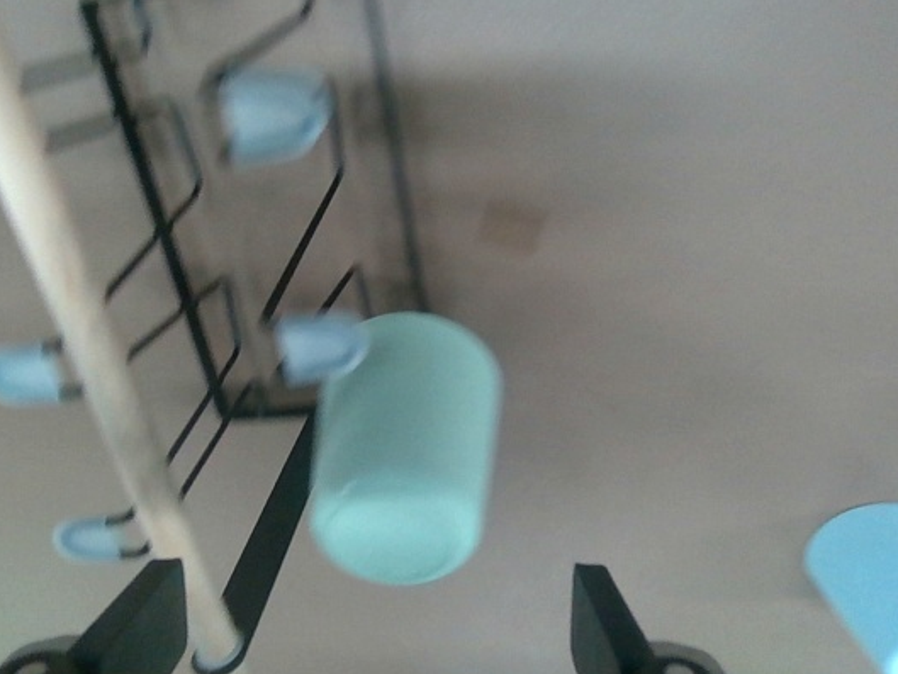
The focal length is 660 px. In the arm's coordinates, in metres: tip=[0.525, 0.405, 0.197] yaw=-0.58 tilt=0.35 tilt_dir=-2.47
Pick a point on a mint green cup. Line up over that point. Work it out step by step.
Mint green cup: at (404, 447)
Spot straight below the gripper: (420, 414)
Gap right in the image ≈ -0.004 m
Gap up in the image ≈ -0.006 m
Image right, in the arm's axes = (cos(yaw), sin(yaw)) = (cos(-0.58), sin(-0.58)) = (0.836, -0.548)
Image up, in the arm's axes = (-sin(yaw), cos(yaw)) = (0.548, 0.836)
Move = gap right × image right + gap up × image up = -0.004 × (0.836, -0.548) + (-0.006) × (0.548, 0.836) = (-0.007, -0.003) m
Goal = tip + move = (0.525, 0.405) + (-0.007, -0.003) = (0.518, 0.402) m
Length of the move = √((-0.007)² + (-0.003)²) = 0.008 m
Lined up before the move (within 0.02 m)? 0.008 < 0.02, so yes
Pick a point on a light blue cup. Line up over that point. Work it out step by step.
Light blue cup: at (897, 600)
Spot straight below the gripper: (420, 414)
Gap right in the image ≈ 0.239 m
Gap up in the image ≈ -0.144 m
Image right, in the arm's axes = (cos(yaw), sin(yaw)) = (cos(-0.58), sin(-0.58)) = (0.836, -0.548)
Image up, in the arm's axes = (-sin(yaw), cos(yaw)) = (0.548, 0.836)
Move = gap right × image right + gap up × image up = 0.239 × (0.836, -0.548) + (-0.144) × (0.548, 0.836) = (0.121, -0.251) m
Goal = tip + move = (0.525, 0.405) + (0.121, -0.251) = (0.646, 0.154) m
Length of the move = √(0.121² + (-0.251)²) = 0.279 m
Lined up before the move (within 0.02 m)? 0.279 ≥ 0.02, so no
